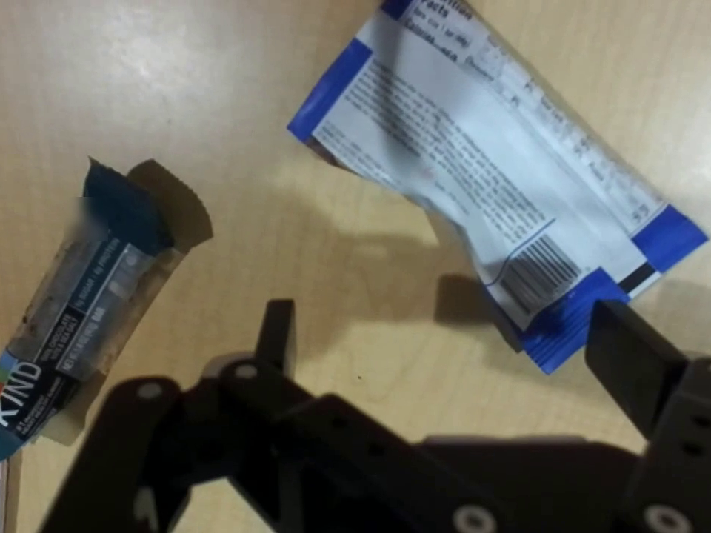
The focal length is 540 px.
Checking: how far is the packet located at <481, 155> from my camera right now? About 18.3 cm.
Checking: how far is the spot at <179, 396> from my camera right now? About 10.8 cm.
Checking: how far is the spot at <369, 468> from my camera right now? About 8.1 cm.
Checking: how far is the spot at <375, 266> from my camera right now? About 22.1 cm.
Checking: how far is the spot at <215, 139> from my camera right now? About 21.9 cm.
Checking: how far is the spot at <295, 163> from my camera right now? About 21.6 cm.
